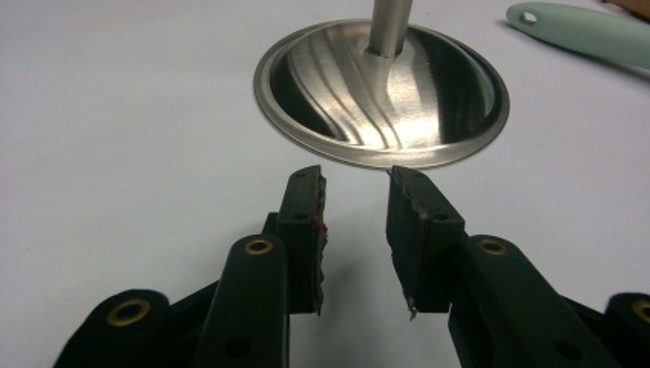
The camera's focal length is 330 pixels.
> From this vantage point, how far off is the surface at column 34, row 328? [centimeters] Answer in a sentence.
Its depth is about 10.3 centimetres.
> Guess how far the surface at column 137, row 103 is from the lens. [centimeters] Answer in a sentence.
That's 17.8 centimetres.
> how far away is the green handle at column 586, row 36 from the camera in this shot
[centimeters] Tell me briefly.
Looks like 21.2 centimetres.
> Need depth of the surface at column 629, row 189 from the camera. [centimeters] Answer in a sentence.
It's 14.8 centimetres away.
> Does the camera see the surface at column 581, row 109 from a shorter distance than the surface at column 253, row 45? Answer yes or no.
yes
